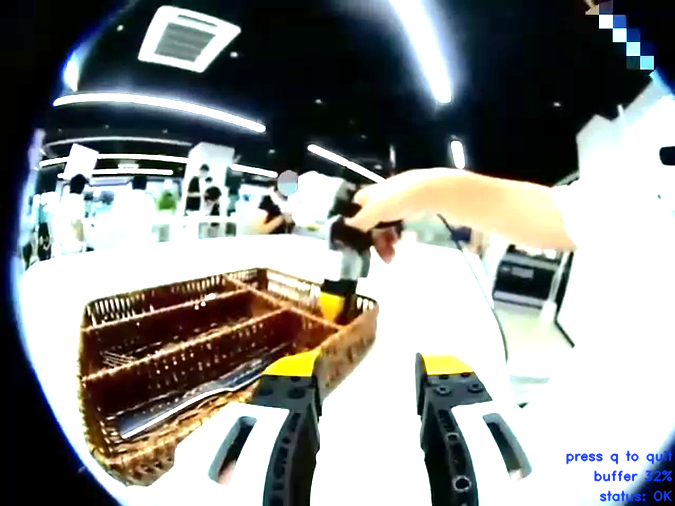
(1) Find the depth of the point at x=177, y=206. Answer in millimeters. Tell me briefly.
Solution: Looks like 2258 mm.
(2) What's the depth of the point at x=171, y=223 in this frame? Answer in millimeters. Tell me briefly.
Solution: 1912 mm or so.
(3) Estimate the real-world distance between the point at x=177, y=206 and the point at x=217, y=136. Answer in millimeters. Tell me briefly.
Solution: Looks like 1924 mm.
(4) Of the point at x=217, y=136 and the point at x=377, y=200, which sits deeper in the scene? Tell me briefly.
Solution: Probably the point at x=217, y=136.
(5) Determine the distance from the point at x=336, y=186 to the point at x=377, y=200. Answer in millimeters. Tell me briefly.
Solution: approx 58 mm
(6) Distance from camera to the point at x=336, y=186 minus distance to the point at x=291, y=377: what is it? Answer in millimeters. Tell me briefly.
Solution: It's 184 mm deeper.
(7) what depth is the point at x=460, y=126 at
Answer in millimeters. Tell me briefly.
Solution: That's 2751 mm.
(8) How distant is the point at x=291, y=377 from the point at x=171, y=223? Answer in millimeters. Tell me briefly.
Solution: Around 2878 mm.
